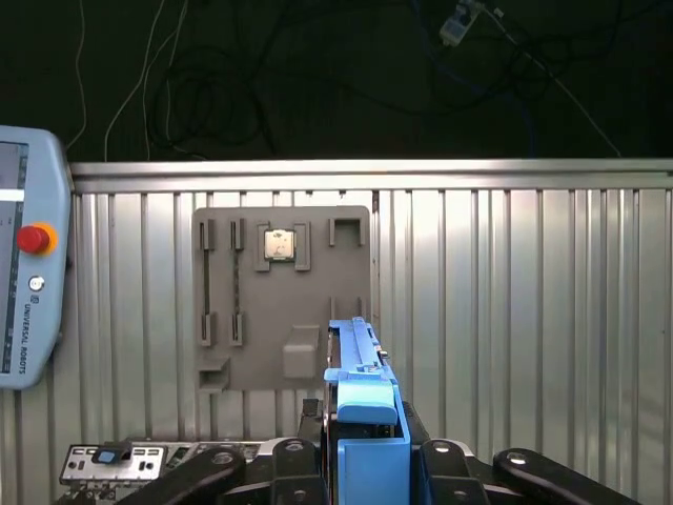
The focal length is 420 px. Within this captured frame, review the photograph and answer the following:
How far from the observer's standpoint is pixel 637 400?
0.512 m

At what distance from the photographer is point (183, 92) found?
4.376 feet

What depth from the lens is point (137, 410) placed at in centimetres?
50.6

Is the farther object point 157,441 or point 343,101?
point 343,101

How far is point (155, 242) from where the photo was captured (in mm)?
502

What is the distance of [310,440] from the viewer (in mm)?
115

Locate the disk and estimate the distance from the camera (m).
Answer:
[367,426], 0.125 m

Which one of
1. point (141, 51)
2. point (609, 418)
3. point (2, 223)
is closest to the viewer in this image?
point (2, 223)

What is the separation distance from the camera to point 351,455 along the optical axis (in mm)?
114

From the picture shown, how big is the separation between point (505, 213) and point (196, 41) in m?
1.233

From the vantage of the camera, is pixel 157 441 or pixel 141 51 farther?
pixel 141 51

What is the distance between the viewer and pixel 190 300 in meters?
0.504

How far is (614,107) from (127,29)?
5.270 feet

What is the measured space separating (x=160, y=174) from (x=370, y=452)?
0.471 metres

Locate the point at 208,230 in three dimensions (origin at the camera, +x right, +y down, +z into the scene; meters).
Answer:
(-0.146, -0.031, 0.474)

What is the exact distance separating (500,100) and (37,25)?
1.519 metres

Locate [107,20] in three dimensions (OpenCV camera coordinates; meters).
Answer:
(-0.740, -0.769, 1.330)

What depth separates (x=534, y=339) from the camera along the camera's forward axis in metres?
0.510
